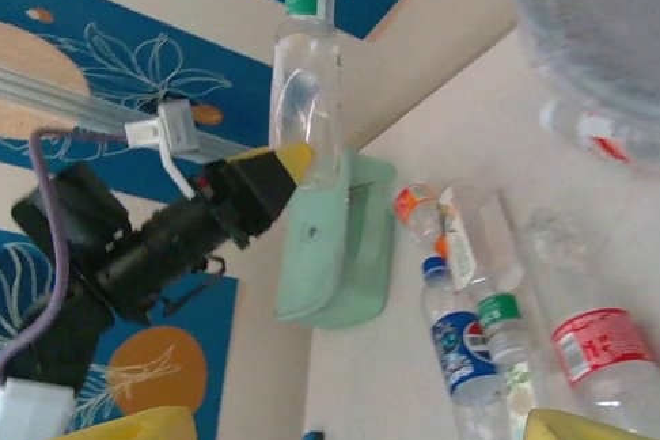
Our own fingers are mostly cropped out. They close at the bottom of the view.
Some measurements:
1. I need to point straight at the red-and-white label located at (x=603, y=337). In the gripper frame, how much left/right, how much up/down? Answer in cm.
The sideways and vertical offset from the gripper's axis to the red-and-white label located at (x=603, y=337) is 18.2 cm right and 16.7 cm down.
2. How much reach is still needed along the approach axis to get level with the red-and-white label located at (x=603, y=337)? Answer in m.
0.252 m forward.
